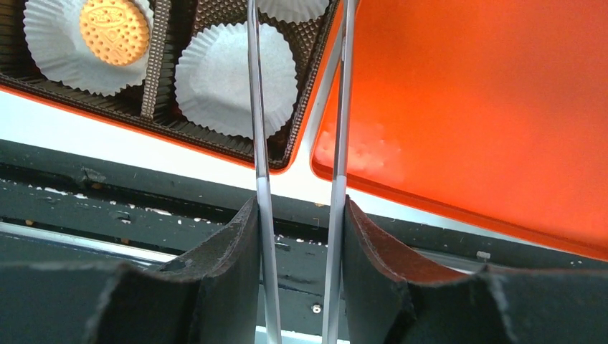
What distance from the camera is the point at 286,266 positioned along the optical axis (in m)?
0.312

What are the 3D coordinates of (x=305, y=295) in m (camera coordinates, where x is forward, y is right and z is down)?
(0.321, -0.001, 0.129)

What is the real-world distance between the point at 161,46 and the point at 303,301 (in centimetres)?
26.7

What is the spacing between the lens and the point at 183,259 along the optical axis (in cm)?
8.1

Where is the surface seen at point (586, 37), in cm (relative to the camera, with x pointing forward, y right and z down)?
(22.9, 20.9, -10.1)

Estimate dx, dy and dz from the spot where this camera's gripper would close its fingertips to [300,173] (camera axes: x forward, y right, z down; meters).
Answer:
(0.128, -0.004, -0.016)

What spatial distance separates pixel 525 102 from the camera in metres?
0.247

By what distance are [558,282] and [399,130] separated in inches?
9.27

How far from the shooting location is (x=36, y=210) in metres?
0.296

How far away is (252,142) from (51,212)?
0.222 meters

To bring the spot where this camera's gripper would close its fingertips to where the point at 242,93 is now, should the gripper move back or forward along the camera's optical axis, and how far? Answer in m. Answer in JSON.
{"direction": "forward", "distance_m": 0.095}

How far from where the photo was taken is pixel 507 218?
0.287 metres

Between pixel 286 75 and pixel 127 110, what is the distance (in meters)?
0.117

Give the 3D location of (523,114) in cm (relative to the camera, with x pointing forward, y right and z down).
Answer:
(25.1, 17.8, -4.7)

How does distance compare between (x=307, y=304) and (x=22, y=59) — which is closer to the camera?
(x=22, y=59)

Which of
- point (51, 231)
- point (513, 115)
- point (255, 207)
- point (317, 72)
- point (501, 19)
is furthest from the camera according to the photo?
point (51, 231)

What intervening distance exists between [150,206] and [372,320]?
0.274 meters

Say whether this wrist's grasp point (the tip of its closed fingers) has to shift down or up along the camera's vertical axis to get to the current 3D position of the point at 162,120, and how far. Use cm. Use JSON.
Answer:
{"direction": "up", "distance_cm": 5.4}

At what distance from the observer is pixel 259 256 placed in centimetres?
11.3

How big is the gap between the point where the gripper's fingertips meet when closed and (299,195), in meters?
0.137

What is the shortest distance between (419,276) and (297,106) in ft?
0.598

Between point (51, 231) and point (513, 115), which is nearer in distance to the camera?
point (513, 115)

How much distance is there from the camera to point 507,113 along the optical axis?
251 mm

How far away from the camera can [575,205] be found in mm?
280

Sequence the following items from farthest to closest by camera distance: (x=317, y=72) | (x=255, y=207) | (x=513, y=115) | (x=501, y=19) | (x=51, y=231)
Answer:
(x=51, y=231)
(x=513, y=115)
(x=501, y=19)
(x=317, y=72)
(x=255, y=207)

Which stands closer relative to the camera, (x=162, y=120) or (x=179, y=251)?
(x=162, y=120)

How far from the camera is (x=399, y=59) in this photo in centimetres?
23.8
